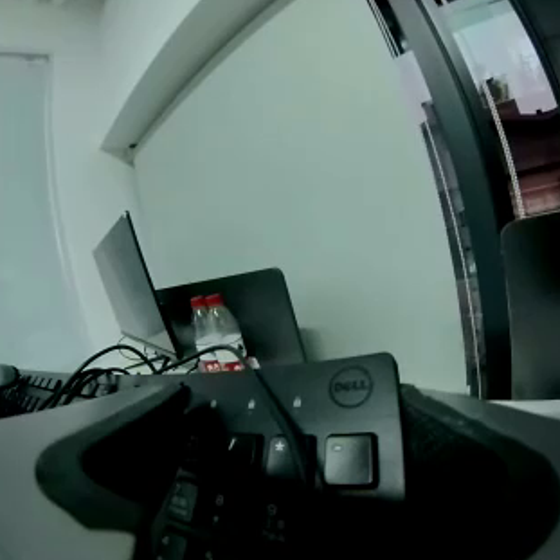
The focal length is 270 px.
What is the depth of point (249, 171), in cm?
75.9
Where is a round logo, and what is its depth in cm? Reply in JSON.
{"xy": [350, 386], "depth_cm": 9.4}
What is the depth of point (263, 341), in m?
0.548
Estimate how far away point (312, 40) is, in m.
0.567
